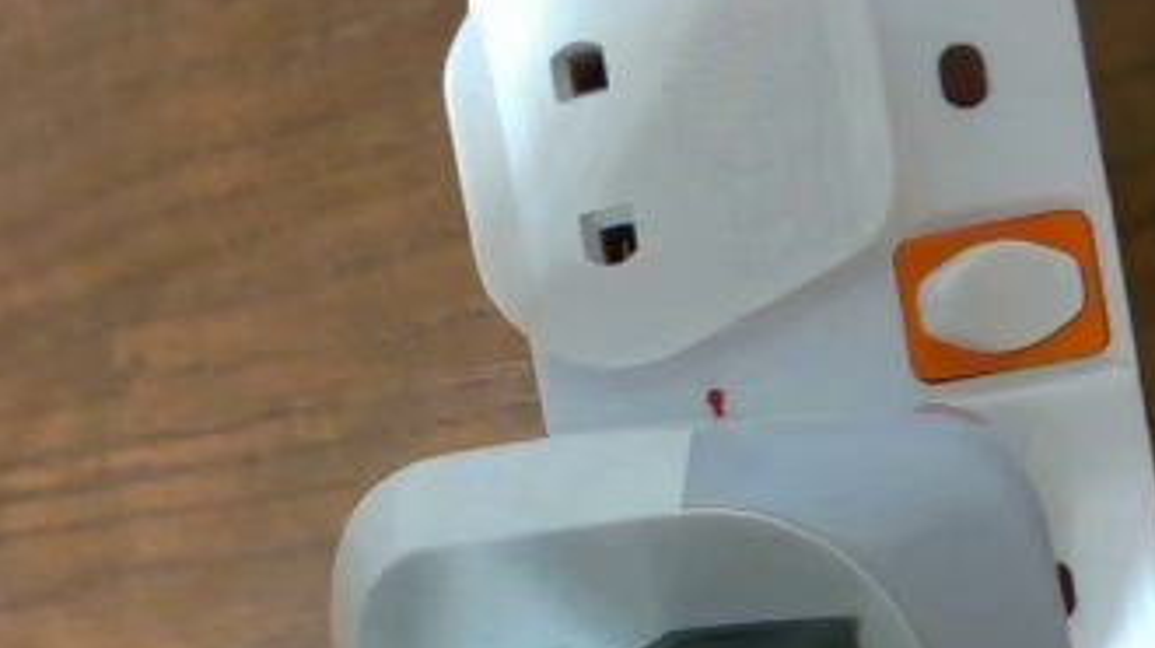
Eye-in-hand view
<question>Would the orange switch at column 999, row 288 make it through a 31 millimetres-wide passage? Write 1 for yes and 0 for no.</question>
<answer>1</answer>
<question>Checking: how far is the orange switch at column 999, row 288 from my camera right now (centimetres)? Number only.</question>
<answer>11.8</answer>
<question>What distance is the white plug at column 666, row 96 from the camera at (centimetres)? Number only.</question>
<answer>12.2</answer>
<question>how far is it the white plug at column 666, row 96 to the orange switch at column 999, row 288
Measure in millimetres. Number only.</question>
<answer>41</answer>
